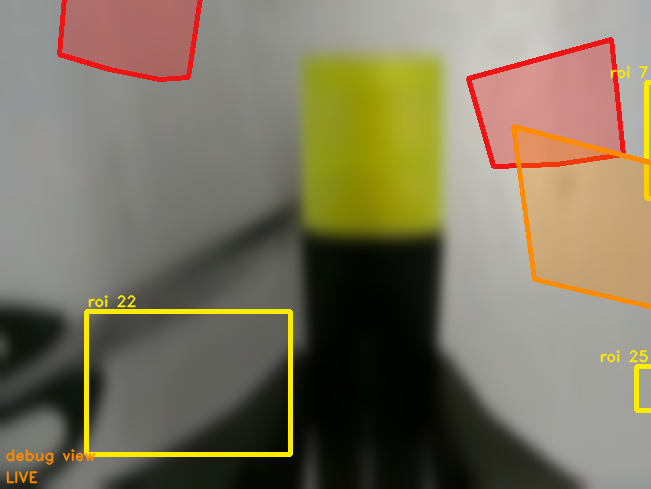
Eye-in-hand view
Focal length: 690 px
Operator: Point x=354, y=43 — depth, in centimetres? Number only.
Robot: 21.5
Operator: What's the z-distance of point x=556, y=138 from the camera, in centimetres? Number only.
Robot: 21.4
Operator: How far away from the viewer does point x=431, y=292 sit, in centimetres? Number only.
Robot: 13.1
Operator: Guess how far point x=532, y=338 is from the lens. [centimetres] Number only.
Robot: 22.3
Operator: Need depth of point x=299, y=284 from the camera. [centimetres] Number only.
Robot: 22.7
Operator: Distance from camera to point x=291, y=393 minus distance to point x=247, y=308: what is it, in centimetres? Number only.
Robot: -11.1
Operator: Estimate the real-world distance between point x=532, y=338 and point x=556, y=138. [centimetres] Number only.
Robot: 6.6
